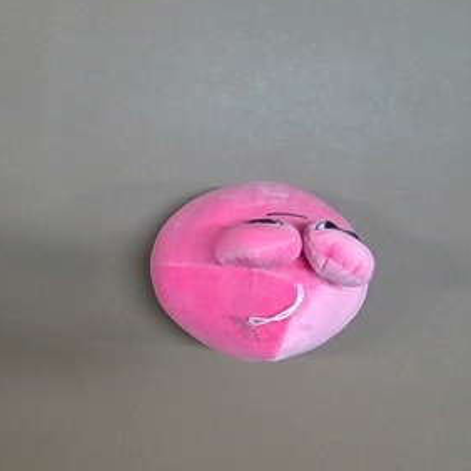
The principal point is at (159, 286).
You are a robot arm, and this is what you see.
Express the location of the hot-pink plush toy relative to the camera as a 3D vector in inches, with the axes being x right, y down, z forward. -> [3.0, -0.4, 19.1]
